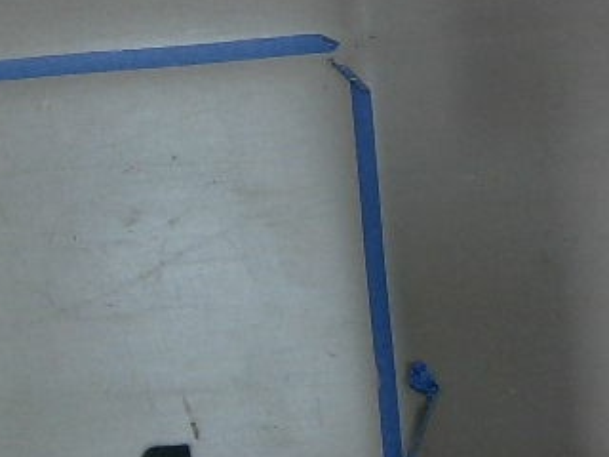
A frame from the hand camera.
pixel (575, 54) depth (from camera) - 42.5 centimetres
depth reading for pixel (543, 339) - 45.5 centimetres
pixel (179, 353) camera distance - 47.4 centimetres
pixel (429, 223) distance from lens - 44.8 centimetres
